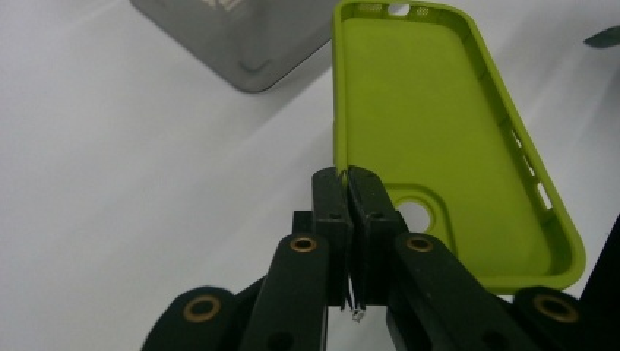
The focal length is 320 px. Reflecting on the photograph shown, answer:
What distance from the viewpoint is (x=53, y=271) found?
0.19 metres

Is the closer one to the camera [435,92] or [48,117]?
[435,92]

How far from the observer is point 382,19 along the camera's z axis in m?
0.19

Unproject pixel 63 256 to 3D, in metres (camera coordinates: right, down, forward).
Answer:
(-0.149, 0.049, 0.190)

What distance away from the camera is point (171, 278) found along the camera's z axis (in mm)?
190

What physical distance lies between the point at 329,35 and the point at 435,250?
24.5cm

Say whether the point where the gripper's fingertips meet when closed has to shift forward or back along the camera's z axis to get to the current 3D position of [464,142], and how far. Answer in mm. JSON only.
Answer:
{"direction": "forward", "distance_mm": 34}

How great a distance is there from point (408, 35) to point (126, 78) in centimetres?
21.0

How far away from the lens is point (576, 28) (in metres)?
0.31

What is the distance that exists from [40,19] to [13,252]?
0.641 feet

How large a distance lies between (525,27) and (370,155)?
0.935ft

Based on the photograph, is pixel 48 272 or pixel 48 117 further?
pixel 48 117

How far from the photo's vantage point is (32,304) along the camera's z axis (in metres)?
0.18

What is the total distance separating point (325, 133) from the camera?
0.24m

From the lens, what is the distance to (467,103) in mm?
165

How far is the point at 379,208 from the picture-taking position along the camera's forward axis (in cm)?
8.2

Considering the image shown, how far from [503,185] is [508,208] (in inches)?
0.50

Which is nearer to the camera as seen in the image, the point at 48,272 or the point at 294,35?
the point at 48,272

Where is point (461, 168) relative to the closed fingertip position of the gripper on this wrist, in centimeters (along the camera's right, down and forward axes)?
(5.5, -1.0, 2.3)

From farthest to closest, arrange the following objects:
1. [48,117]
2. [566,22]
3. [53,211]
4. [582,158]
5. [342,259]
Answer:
[566,22] > [582,158] > [48,117] > [53,211] > [342,259]

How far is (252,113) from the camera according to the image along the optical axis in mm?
242

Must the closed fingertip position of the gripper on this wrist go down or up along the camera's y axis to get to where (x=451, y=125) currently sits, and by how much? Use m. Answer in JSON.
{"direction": "up", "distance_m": 0.032}

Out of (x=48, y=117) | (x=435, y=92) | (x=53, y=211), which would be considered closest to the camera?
(x=435, y=92)

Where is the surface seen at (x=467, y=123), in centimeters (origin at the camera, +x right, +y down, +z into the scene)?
(7.8, -2.6, 15.7)

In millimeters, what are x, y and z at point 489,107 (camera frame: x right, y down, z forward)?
(92, -35, 164)

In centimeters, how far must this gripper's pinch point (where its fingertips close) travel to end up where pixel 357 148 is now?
3.7

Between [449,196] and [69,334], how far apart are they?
210 mm
